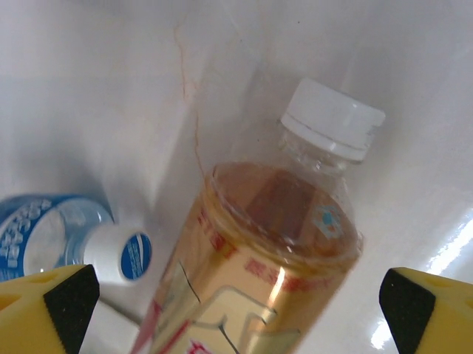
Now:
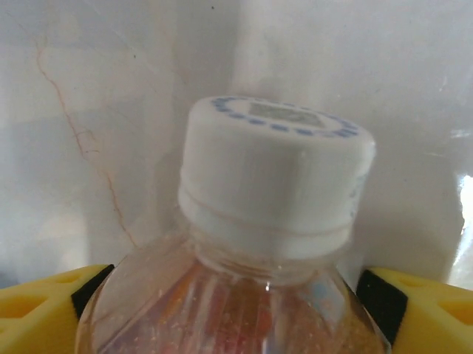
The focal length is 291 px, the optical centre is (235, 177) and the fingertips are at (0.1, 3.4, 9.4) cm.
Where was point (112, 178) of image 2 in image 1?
[199, 115]
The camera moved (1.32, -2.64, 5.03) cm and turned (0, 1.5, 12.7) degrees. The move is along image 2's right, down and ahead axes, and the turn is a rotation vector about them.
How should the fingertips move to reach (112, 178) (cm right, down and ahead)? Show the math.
In image 1: (199, 115)
Lens distortion: small
Without the rotation = (199, 115) rotated by (0, -1.5, -12.7) degrees = (178, 125)
Shift in x = 178 - 112 = 66 px
Pixels from centre = 178 - 235 = -57 px
Depth = (focal length * move right - pixels from centre * move ahead) / shift = (291 * 1.32 - (-57) * 5.03) / 66 = (384.12 - (-286.71)) / 66 = 670.83 / 66 = 10.2 cm
Right of the camera = (x - centre x) * depth / focal length = (112 - 235) * 10.2 / 291 = -4.3 cm
Down from the camera = (y - centre y) * depth / focal length = (178 - 177) * 10.2 / 291 = 0.0 cm
Offset = (right, down, depth) - fingertips = (-4.3, 0.0, 10.2) - (0.1, 3.4, 9.4) = (-4.4, -3.4, 0.8) cm
Between the fingers? no
